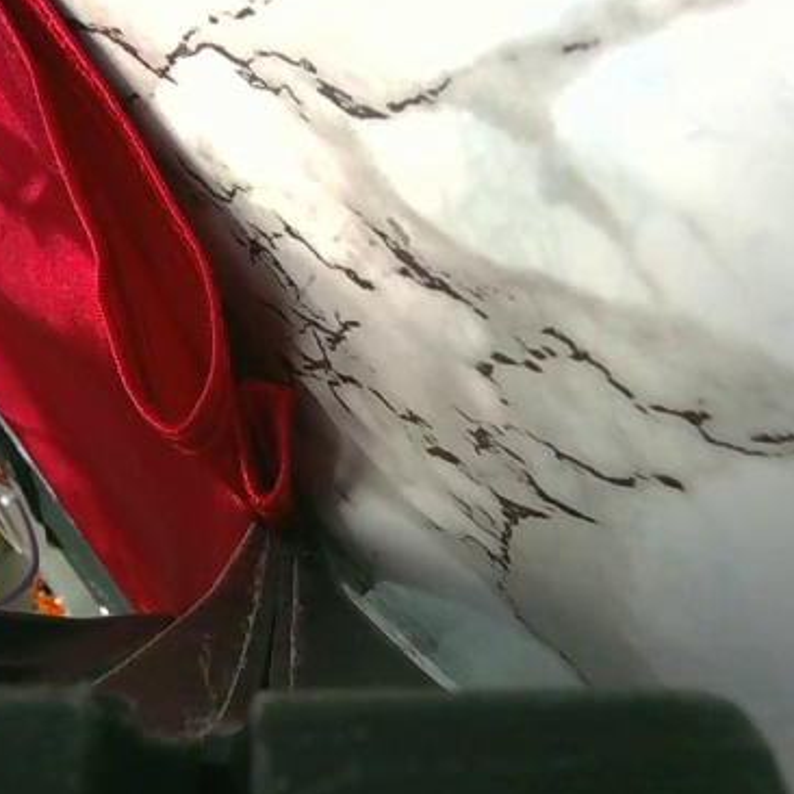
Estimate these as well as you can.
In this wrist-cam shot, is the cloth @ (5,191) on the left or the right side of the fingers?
left
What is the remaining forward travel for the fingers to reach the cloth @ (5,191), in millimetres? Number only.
86
